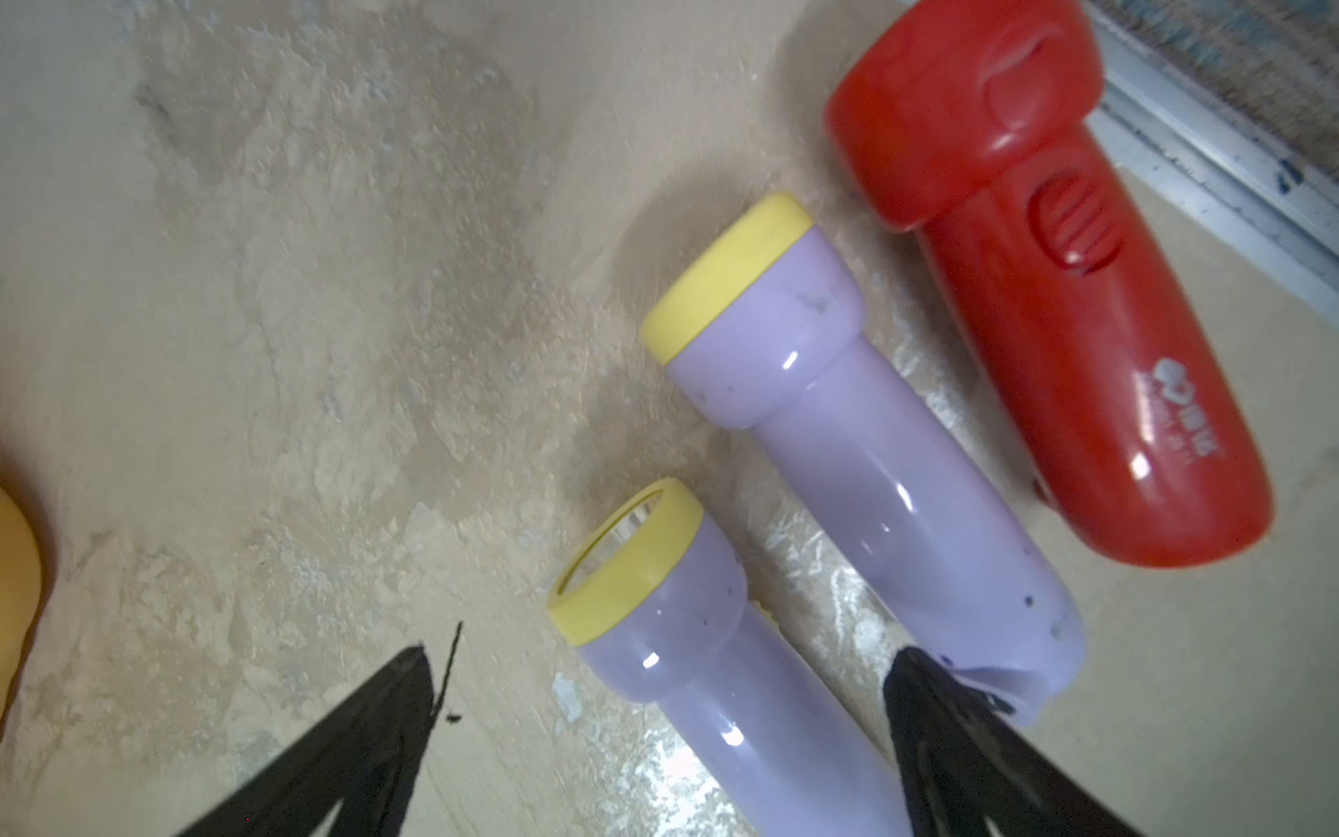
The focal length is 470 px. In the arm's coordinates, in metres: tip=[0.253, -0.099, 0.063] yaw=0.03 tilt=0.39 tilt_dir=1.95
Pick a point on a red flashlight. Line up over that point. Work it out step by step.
Red flashlight: pixel (973, 158)
Spot straight below the gripper: (671, 649)
Gap right in the image: about 0.057 m
Gap up in the image: about 0.097 m
Image right, in the arm's axes = (cos(yaw), sin(yaw)) = (cos(0.03), sin(0.03)) = (1.000, 0.030)
Image up, in the arm's axes = (-sin(yaw), cos(yaw)) = (-0.030, 1.000)
Move = gap right * image right + gap up * image up = 0.057 * (1.000, 0.030) + 0.097 * (-0.030, 1.000) = (0.054, 0.099) m
Target = tip + move = (0.253, -0.099) + (0.054, 0.099) = (0.307, 0.000) m
Distance to move = sqrt(0.054^2 + 0.099^2) = 0.113 m
Lined up to begin with (within 0.02 m)? 0.113 >= 0.02, so no
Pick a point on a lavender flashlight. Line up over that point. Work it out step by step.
Lavender flashlight: pixel (750, 333)
Spot straight below the gripper: (671, 649)
Gap right in the image: about 0.016 m
Gap up in the image: about 0.066 m
Image right, in the arm's axes = (cos(yaw), sin(yaw)) = (cos(0.03), sin(0.03)) = (1.000, 0.030)
Image up, in the arm's axes = (-sin(yaw), cos(yaw)) = (-0.030, 1.000)
Move = gap right * image right + gap up * image up = 0.016 * (1.000, 0.030) + 0.066 * (-0.030, 1.000) = (0.014, 0.066) m
Target = tip + move = (0.253, -0.099) + (0.014, 0.066) = (0.267, -0.033) m
Distance to move = sqrt(0.014^2 + 0.066^2) = 0.067 m
Lined up to begin with (within 0.02 m)? 0.067 >= 0.02, so no
